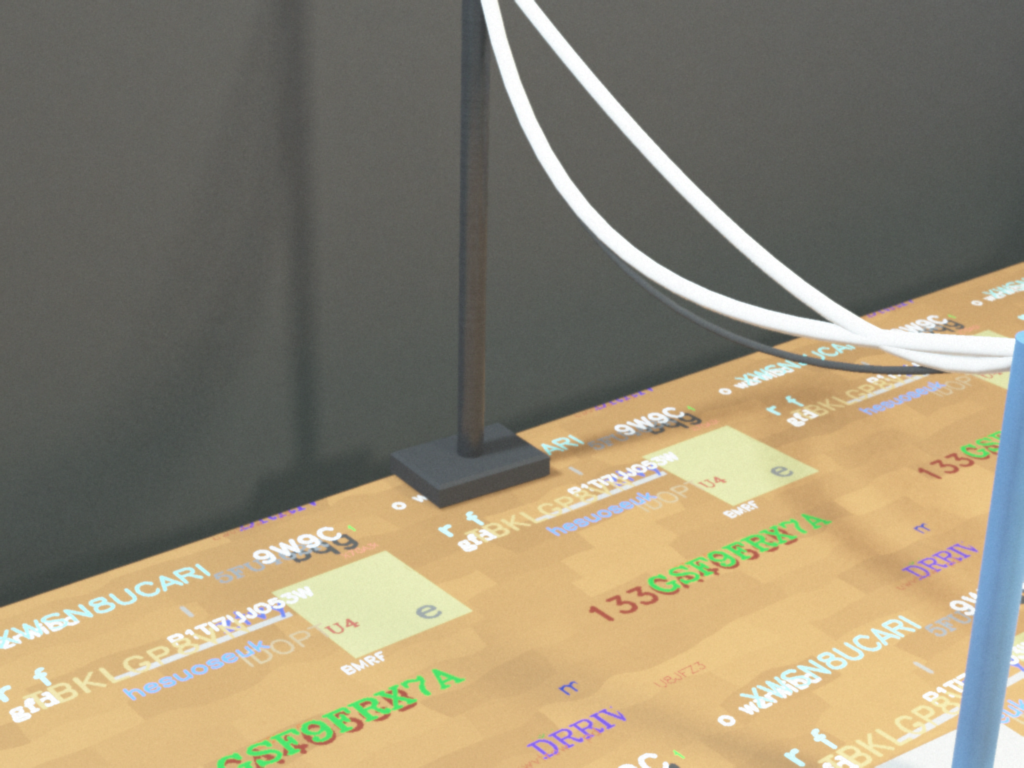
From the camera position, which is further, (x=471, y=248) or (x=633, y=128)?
(x=471, y=248)

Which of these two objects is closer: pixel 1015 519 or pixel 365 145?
pixel 1015 519

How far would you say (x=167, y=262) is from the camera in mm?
1016

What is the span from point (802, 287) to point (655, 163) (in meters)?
0.102

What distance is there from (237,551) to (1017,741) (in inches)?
15.84

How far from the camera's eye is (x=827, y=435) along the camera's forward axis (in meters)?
1.084

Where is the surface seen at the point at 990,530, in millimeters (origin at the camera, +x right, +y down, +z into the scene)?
(183, 56, 689)

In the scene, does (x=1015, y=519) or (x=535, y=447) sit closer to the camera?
(x=1015, y=519)

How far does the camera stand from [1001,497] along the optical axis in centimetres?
68.0

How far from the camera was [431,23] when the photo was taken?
1077 mm

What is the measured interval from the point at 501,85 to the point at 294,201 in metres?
0.161

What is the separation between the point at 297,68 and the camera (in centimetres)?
102.7

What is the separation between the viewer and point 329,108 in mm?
1051

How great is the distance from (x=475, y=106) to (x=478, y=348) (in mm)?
136

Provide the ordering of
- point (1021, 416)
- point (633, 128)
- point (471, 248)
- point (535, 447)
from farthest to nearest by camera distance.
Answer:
1. point (535, 447)
2. point (471, 248)
3. point (633, 128)
4. point (1021, 416)

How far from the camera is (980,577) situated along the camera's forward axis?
0.700 metres

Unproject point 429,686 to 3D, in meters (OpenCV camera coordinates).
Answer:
(-0.038, 0.140, 0.834)

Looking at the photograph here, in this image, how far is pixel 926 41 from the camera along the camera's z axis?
1382 mm

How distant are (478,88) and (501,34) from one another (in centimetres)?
3.5

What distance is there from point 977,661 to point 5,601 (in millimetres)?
566

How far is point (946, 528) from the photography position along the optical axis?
3.222ft

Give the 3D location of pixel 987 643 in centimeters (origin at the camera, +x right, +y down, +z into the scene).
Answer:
(18.5, 10.1, 70.4)

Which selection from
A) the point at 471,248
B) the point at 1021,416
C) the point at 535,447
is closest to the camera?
the point at 1021,416
